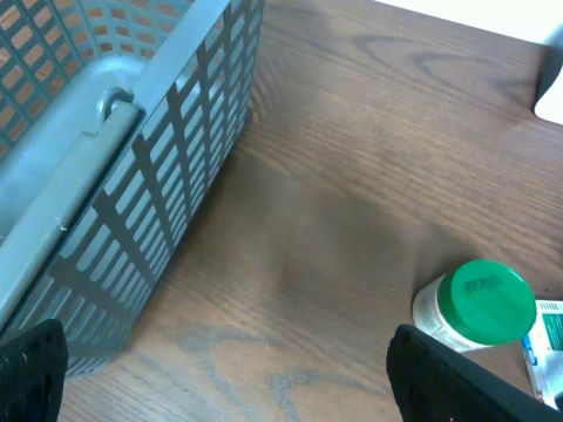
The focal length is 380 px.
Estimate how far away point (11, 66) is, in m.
0.393
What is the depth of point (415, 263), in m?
0.400
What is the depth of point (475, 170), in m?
0.443
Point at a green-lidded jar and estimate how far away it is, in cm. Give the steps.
Pixel: (474, 308)
Endpoints: (465, 264), (481, 347)
Span in pixels = √((481 − 465)² + (347 − 264)²) = 85 px
Actual span ≈ 6.5 cm
Distance = focal length × actual span ÷ span in pixels = 380 × 6.5 ÷ 85 = 29.1 cm
